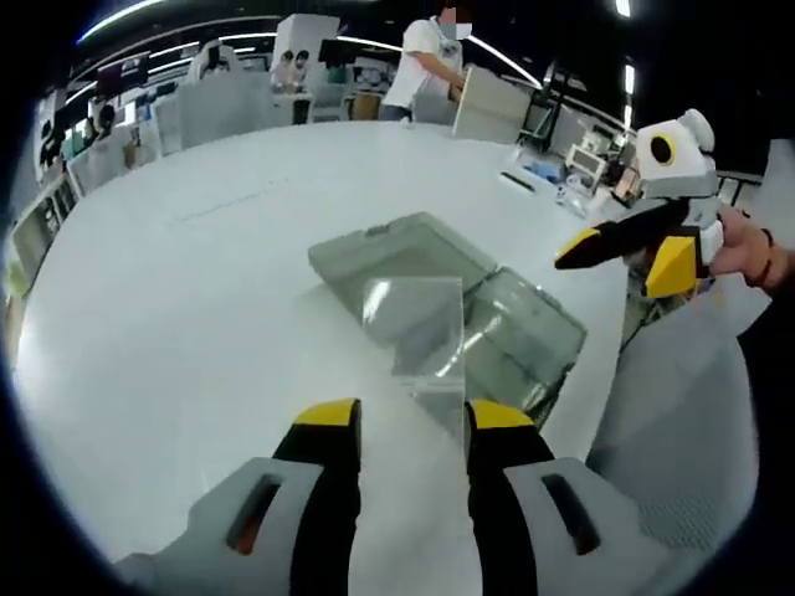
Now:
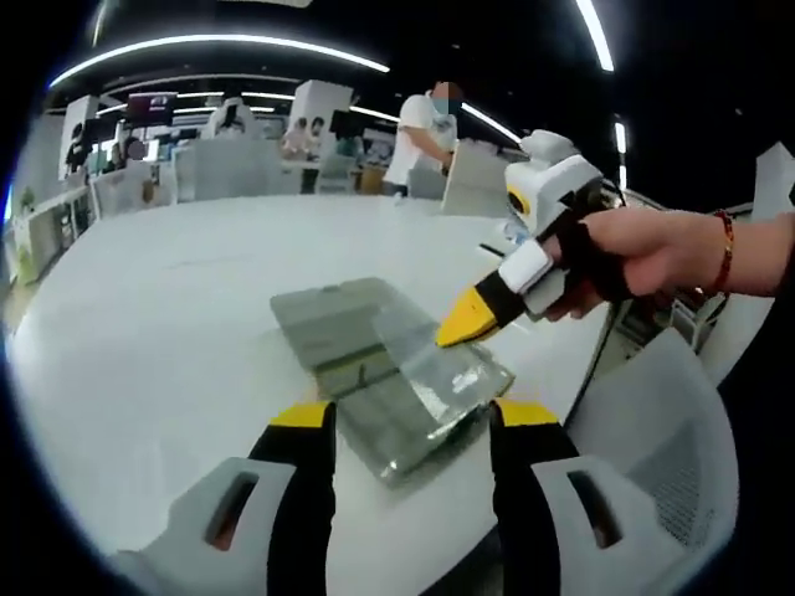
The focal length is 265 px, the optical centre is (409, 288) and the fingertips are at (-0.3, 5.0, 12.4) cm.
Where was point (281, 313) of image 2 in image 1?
[324, 265]
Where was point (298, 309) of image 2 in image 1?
[345, 258]
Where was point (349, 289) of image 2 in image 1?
[398, 229]
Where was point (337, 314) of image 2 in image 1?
[391, 257]
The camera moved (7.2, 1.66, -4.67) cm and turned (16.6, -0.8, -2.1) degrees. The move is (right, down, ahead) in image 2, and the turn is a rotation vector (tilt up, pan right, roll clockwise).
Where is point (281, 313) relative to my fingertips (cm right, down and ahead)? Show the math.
Match in image 1: (324, 265)
Lens distortion: too large to triangulate
Depth by eye ≈ 26.9 cm
Right of the camera ≈ -14.2 cm
Down from the camera ≈ 2.8 cm
Offset = (right, down, depth) - fingertips = (-14.2, 2.8, 26.9) - (-0.3, 5.0, 12.4) = (-13.9, -2.2, 14.5) cm
Between the fingers? no
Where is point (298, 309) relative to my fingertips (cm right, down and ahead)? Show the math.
Match in image 1: (345, 258)
Lens distortion: too large to triangulate
Depth by eye ≈ 28.9 cm
Right of the camera ≈ -12.9 cm
Down from the camera ≈ 2.5 cm
Offset = (right, down, depth) - fingertips = (-12.9, 2.5, 28.9) - (-0.3, 5.0, 12.4) = (-12.6, -2.5, 16.5) cm
Between the fingers? no
